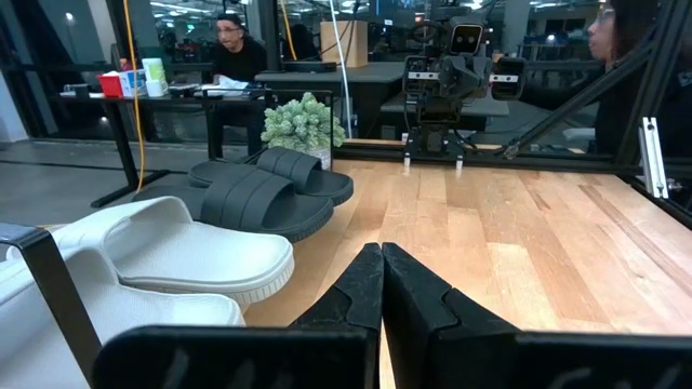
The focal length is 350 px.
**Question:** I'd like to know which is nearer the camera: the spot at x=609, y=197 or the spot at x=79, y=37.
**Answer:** the spot at x=609, y=197

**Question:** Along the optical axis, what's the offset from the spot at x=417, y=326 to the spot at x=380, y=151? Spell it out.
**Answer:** seventy-four centimetres

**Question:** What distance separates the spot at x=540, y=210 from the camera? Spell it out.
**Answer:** fifty-six centimetres

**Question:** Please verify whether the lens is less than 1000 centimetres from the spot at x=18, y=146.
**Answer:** yes

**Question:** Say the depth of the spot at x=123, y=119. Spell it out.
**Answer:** three hundred centimetres

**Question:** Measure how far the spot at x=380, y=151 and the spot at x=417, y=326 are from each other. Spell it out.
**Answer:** seventy-five centimetres

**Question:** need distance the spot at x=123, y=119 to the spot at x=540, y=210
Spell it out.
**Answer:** three hundred forty centimetres

